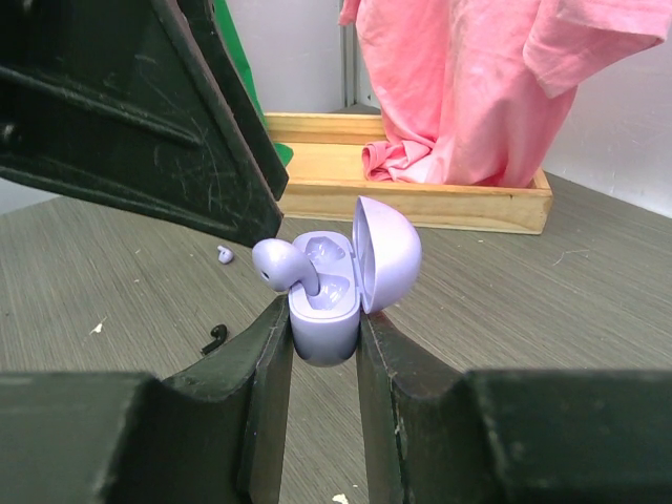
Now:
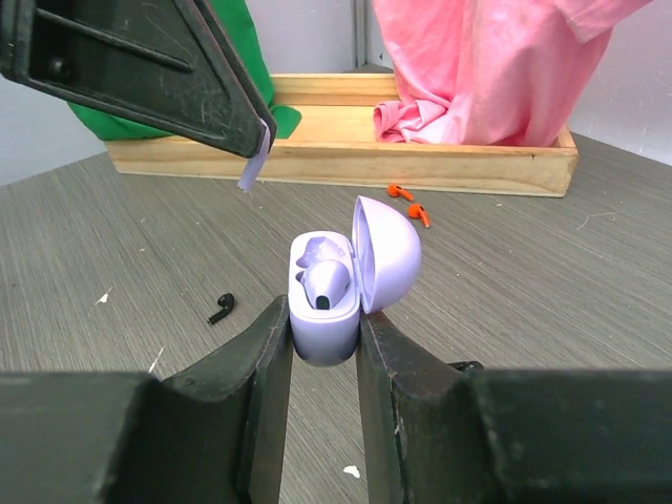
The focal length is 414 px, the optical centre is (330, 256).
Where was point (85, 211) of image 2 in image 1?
[80, 242]
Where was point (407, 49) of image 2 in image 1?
[394, 94]
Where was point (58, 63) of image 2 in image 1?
moved
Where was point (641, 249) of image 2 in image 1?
[612, 284]
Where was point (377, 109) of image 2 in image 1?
[365, 149]
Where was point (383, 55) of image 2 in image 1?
[371, 96]
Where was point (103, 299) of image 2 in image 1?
[97, 329]
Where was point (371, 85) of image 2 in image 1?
[359, 125]
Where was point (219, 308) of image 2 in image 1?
[213, 338]
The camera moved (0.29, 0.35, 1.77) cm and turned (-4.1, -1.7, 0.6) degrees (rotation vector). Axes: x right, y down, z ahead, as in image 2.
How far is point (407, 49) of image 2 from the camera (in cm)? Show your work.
Same point in image 1: (394, 94)
Lens distortion: small
Corrected for the turn = (394, 94) rotated by (4.1, 1.7, -0.6) degrees = (407, 57)
Shift in y = 57 - 49 = 8 px, too small to triangulate
Depth by eye ≈ 55.6 cm
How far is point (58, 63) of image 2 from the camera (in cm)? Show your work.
Same point in image 1: it moved, so can't triangulate
Depth by eye ≈ 13.9 cm
